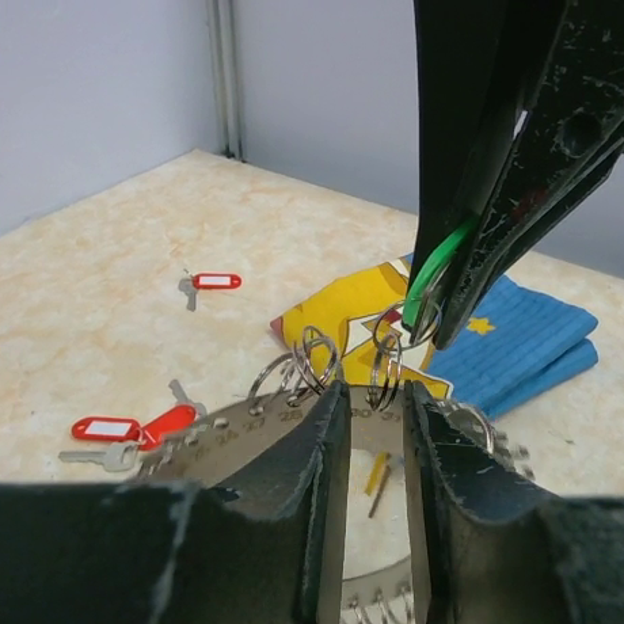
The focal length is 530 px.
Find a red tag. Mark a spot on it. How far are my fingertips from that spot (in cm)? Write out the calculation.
Where the fingertips would meet: pixel (377, 394), depth ≈ 14.9 cm
Red tag: pixel (94, 427), depth ≈ 38.6 cm
Forward = object depth - fingertip depth = 38.6 - 14.9 = 23.7 cm
Right of the fingertips ≈ -20.6 cm
Down from the fingertips ≈ 5.5 cm
Total distance = √(forward² + right² + down²) = √(23.7² + (-20.6)² + 5.5²) = 31.9 cm
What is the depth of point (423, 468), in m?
0.090
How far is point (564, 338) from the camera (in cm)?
46.3
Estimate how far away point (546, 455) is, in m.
0.408
